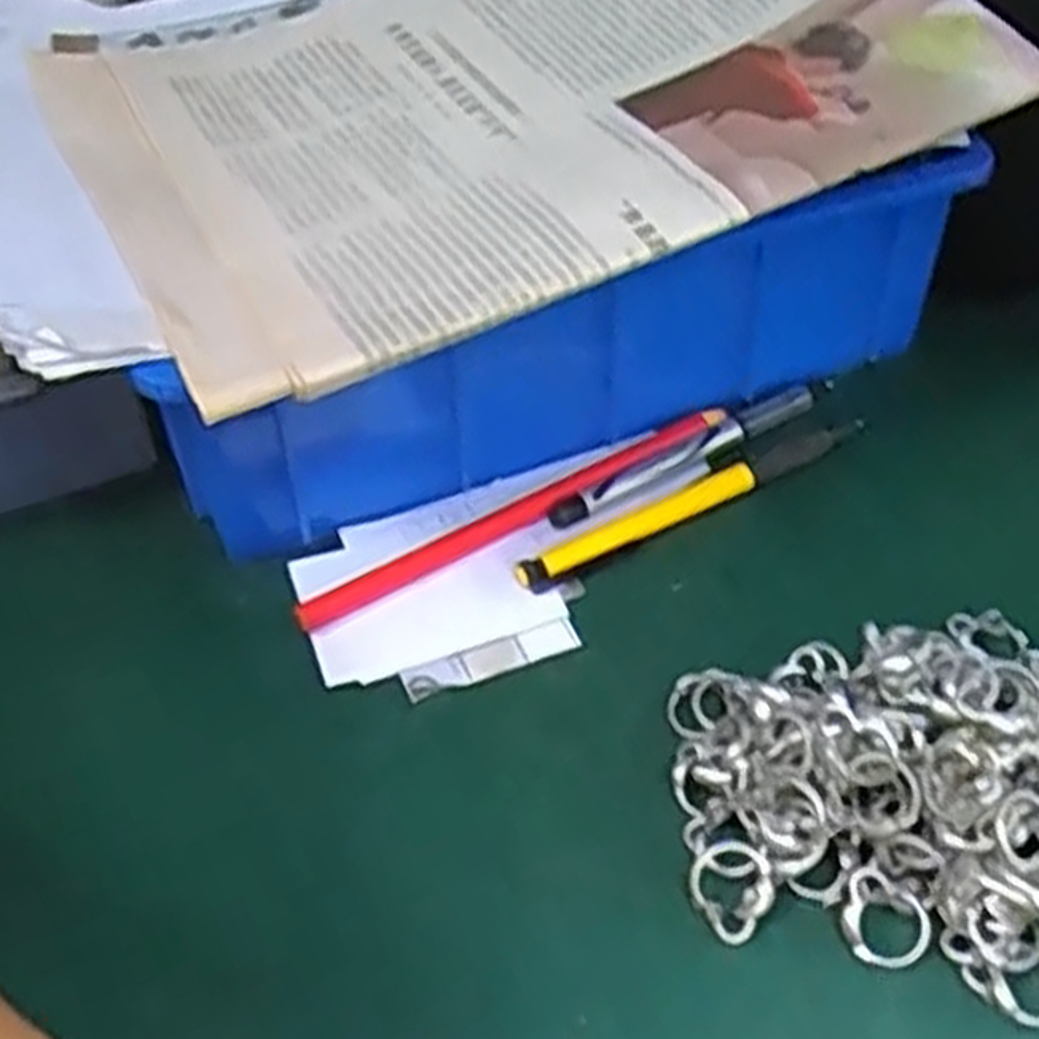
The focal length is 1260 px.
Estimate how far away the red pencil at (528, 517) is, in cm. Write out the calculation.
Edges: (297, 622), (726, 416)
Real span parallel to the image plane ≈ 15.7 cm
Apparent span = sqrt((726 - 297)^2 + (622 - 416)^2) = 476 px
Depth = focal length * real span / apparent span = 1260 * 15.7 / 476 = 41.6 cm
